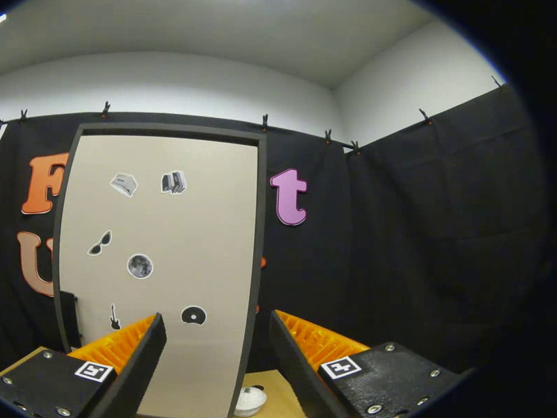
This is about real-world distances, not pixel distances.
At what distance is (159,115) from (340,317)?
1.59 meters

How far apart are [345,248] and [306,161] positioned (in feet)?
1.94

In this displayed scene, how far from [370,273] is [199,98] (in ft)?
5.75

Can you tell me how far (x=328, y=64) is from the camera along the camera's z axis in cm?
181.5

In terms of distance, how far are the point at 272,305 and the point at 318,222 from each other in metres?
0.53

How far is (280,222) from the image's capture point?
111.4 centimetres

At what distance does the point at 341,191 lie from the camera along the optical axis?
1286 mm

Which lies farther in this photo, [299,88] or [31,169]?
[299,88]

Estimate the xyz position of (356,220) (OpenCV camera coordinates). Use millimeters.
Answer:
(448, 69, 1219)

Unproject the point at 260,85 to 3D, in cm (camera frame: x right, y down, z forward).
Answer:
(-8.1, -128.0, 177.4)

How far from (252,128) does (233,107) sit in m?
0.60

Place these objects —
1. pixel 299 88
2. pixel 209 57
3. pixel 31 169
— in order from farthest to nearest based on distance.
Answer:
pixel 299 88 → pixel 209 57 → pixel 31 169

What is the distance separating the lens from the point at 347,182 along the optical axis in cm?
131.9

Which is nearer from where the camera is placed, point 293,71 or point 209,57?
point 209,57

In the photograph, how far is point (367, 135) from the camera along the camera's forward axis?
175.9cm

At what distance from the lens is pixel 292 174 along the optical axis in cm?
118.9

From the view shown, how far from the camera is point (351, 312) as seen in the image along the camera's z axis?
1028 mm

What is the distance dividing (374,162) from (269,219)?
0.70 meters

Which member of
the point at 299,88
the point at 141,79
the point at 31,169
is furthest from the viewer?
the point at 299,88

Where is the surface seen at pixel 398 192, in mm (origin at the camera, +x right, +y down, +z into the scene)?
(604, -90, 990)

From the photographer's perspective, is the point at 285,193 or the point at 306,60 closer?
the point at 285,193

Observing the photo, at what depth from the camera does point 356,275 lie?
1.10 m

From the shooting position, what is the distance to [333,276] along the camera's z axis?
1.16m
